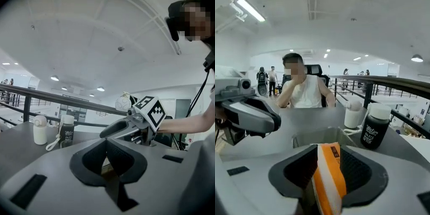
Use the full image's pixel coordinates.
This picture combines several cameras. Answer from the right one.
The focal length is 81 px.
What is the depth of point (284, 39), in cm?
253.3
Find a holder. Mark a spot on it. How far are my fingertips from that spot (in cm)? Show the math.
Where the fingertips would meet: pixel (322, 146), depth ≈ 10.7 cm
Holder: pixel (314, 135), depth ≈ 20.8 cm
Ahead = object depth - fingertip depth = 20.8 - 10.7 = 10.1 cm
Right of the fingertips ≈ -3.0 cm
Down from the fingertips ≈ 2.1 cm
Straight-line distance = √(ahead² + right² + down²) = √(10.1² + (-3.0)² + 2.1²) = 10.7 cm
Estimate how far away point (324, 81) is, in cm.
103.3
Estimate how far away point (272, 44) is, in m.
2.596
